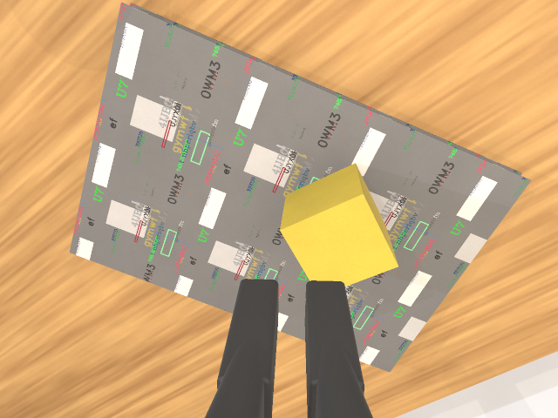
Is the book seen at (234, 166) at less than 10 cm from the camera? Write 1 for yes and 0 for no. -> 0
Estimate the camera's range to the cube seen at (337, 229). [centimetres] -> about 19 cm
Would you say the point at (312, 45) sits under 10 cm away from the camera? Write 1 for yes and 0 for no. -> 0
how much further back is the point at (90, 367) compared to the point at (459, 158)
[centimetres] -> about 10 cm
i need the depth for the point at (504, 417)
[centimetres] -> about 35 cm
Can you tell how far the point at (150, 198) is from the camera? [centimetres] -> about 24 cm
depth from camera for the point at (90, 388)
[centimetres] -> about 33 cm
